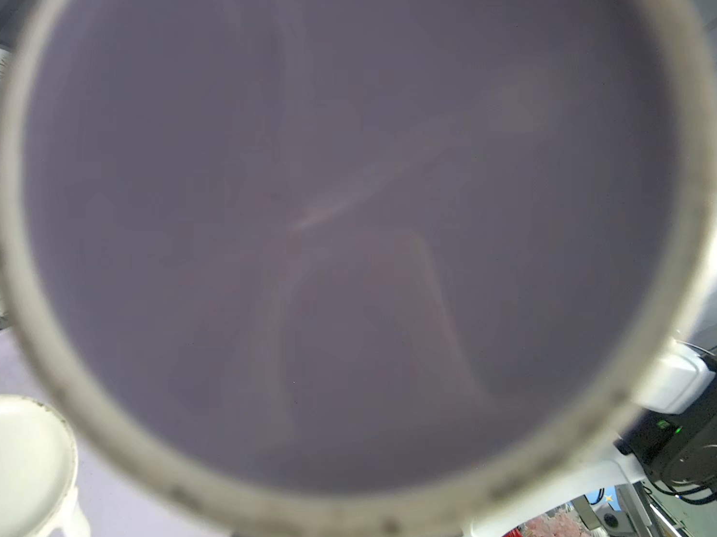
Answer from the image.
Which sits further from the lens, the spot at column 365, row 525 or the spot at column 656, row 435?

The spot at column 656, row 435

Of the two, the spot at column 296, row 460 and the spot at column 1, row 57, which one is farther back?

The spot at column 1, row 57

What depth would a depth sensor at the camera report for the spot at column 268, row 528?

About 0.061 m

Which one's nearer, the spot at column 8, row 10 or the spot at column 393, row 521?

The spot at column 393, row 521

